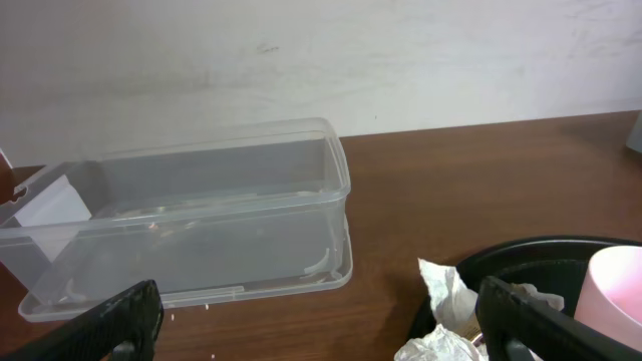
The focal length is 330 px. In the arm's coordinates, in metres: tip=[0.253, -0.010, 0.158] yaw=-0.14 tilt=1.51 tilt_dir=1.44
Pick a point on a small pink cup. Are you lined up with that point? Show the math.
Small pink cup: pixel (609, 304)
Where the gripper would land if lowered straight down: below the picture
Gap right in the picture ≈ 0.157 m
Gap up in the picture ≈ 0.057 m
Picture right, in the arm's axes = (cos(yaw), sin(yaw)) = (cos(-0.14), sin(-0.14)) = (0.990, -0.140)
Picture up, in the arm's axes = (-sin(yaw), cos(yaw)) = (0.140, 0.990)
Move = gap right · picture right + gap up · picture up = 0.157 · (0.990, -0.140) + 0.057 · (0.140, 0.990) = (0.163, 0.034) m
Goal = tip + move = (0.253, -0.010) + (0.163, 0.034) = (0.416, 0.024) m
Length of the move = √(0.163² + 0.034²) = 0.167 m
Lined up (within 0.02 m)? 0.167 ≥ 0.02, so no
